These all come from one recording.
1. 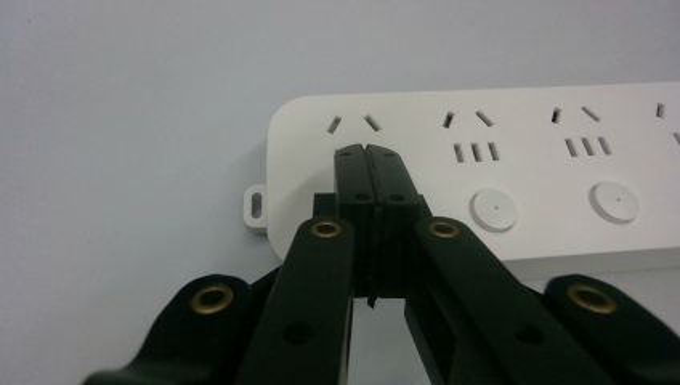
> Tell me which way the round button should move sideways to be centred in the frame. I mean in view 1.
left
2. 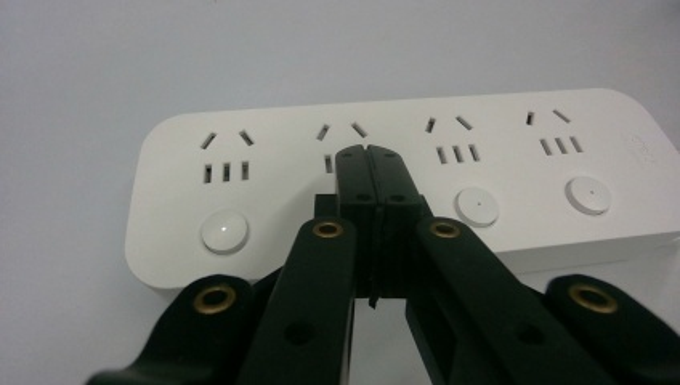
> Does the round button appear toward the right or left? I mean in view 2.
left
